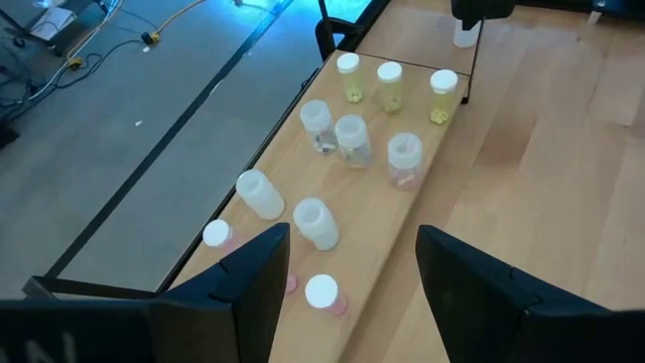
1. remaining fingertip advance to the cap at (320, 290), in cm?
12.0 cm
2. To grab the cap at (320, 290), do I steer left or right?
left
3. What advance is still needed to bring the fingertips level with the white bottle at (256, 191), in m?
0.208 m
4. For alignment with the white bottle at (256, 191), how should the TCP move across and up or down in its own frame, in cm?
left by 8.0 cm / down by 6.2 cm
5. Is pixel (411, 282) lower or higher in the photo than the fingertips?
lower
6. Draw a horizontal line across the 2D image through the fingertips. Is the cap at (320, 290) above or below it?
below
